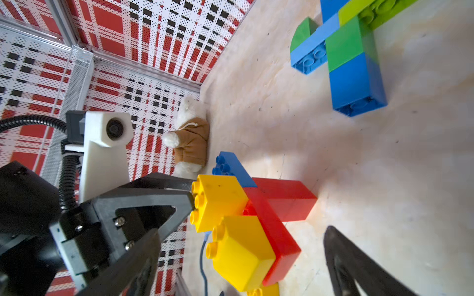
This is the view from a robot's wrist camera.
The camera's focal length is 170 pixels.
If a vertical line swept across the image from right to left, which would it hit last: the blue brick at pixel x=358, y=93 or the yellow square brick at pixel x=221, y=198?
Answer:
the yellow square brick
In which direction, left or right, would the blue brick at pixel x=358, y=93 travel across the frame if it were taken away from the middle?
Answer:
right
